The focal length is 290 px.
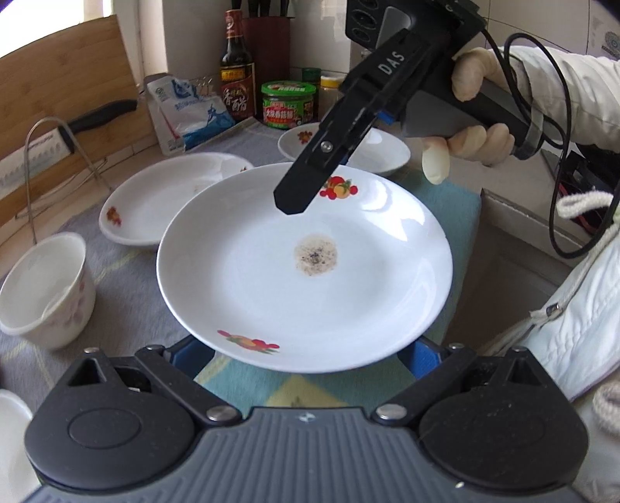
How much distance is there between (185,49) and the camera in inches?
16.43

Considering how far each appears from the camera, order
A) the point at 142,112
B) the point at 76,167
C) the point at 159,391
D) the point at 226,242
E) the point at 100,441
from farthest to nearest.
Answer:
the point at 142,112
the point at 76,167
the point at 226,242
the point at 159,391
the point at 100,441

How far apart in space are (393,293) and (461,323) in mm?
545

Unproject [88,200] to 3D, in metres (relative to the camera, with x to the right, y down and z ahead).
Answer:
(-0.322, -0.083, 0.334)

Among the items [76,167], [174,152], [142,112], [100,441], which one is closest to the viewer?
[100,441]

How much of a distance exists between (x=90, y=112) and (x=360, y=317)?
423 millimetres

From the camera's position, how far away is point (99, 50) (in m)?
0.266

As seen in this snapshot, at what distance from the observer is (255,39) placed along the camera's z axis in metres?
0.434

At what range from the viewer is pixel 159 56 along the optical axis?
15.95 inches

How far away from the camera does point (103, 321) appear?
0.635 feet

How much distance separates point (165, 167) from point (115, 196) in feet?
0.253

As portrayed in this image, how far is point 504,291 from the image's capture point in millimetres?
472

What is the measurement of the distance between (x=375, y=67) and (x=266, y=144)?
0.357m

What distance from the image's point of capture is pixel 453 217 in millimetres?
303

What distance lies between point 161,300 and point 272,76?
19.49 inches

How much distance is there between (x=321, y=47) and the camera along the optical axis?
1.555 feet

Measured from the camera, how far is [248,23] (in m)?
0.402

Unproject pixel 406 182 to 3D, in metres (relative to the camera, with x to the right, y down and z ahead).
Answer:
(0.132, -0.098, 0.357)

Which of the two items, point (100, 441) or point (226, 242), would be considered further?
point (226, 242)

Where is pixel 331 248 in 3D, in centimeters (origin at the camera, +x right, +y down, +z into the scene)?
(1.7, -0.5, 19.2)

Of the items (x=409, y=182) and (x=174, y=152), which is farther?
(x=174, y=152)

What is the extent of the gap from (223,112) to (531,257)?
59.6 centimetres

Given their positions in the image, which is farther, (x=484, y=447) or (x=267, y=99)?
(x=267, y=99)
